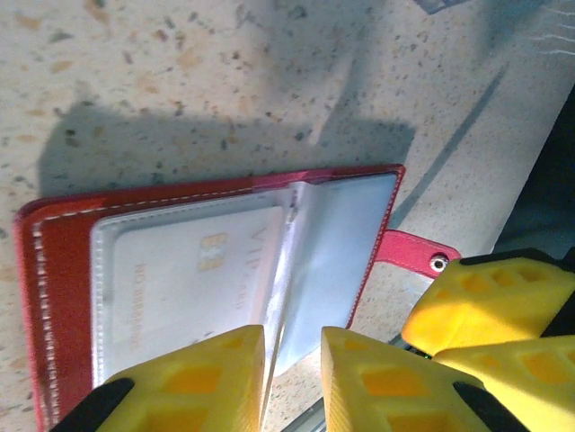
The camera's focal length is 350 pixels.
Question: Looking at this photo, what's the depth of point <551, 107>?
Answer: Around 16.8 inches.

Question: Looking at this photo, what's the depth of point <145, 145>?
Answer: Around 3.2 inches.

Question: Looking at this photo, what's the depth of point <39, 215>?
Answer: Around 2.7 inches.

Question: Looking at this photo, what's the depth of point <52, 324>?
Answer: Around 3.0 inches.

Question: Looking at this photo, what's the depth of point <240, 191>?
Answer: Around 4.0 inches.

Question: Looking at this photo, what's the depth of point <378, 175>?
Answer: Around 6.2 inches.

